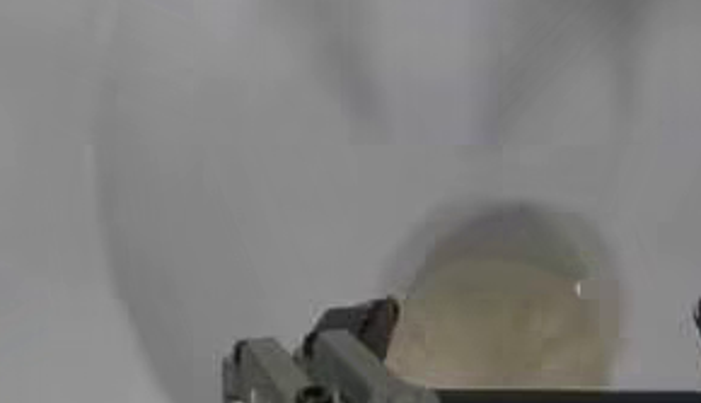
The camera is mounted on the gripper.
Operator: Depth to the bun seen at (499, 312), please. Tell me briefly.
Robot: Depth: 28.8 centimetres.
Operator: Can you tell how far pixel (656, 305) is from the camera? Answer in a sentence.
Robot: Pixel (656, 305) sits about 29.4 centimetres away.
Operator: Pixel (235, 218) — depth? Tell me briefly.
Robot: Estimated at 30.1 centimetres.
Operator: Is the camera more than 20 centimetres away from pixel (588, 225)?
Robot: yes
